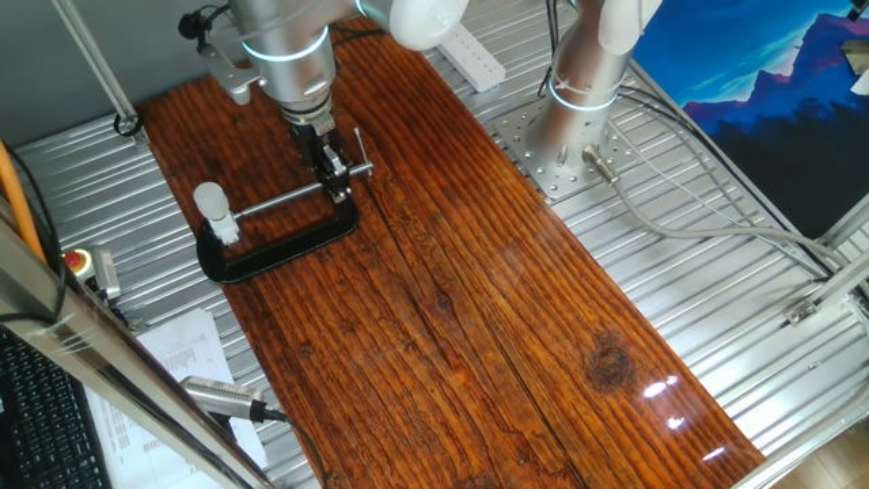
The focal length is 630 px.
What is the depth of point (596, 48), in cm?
98.8
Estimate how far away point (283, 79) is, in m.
0.73
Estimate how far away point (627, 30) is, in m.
0.95
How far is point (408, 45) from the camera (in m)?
0.67
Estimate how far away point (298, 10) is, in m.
0.66
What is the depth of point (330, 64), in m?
0.76
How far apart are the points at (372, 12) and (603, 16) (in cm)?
41.8
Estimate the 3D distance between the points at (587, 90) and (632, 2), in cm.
19.1
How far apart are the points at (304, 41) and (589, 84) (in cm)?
54.4
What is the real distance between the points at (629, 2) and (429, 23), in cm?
39.4
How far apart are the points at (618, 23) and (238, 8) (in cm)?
55.5
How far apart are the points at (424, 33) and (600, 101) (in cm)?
53.4
